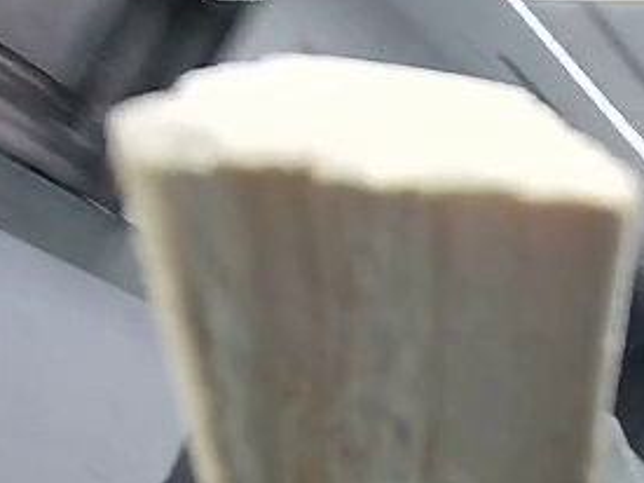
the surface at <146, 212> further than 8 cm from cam Nope.
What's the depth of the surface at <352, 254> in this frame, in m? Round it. 0.04 m.
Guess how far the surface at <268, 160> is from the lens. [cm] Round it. 4 cm.
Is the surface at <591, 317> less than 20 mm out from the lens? Nope.
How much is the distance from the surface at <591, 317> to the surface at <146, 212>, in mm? 28 mm.
